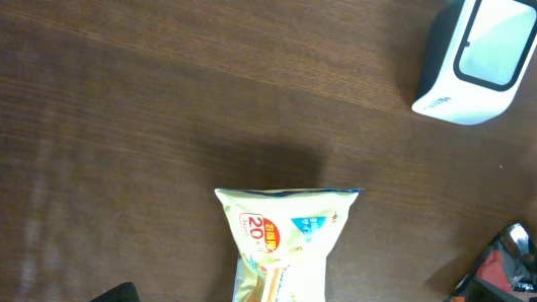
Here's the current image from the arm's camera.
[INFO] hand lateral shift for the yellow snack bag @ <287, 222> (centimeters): left by 1.5
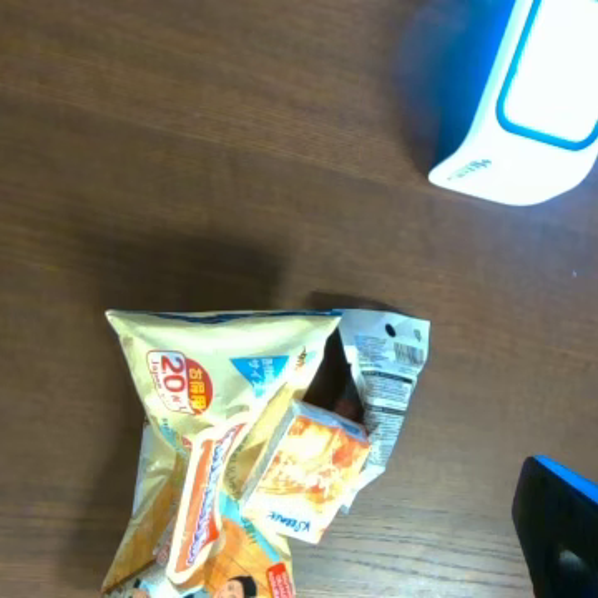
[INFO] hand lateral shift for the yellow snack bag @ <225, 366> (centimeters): left by 1.5
